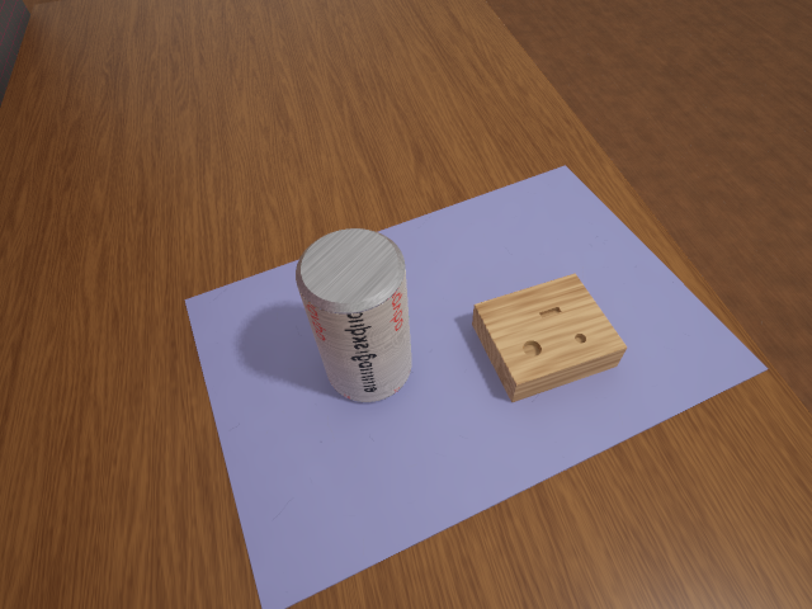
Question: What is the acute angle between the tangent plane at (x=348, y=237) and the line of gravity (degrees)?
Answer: 90

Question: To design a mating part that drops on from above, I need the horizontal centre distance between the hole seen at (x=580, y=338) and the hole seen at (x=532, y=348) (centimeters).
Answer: 3.7

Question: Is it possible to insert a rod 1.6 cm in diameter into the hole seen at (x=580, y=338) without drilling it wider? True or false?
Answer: False.

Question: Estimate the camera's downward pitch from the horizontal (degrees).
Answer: 54

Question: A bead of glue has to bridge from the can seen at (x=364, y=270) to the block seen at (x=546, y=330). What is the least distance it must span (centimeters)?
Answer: 5.6

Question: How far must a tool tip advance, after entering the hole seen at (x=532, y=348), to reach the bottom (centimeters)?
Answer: 0.6

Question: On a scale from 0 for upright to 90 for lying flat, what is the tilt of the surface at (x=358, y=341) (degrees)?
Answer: 0

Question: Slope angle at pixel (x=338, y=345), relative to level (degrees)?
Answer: 90

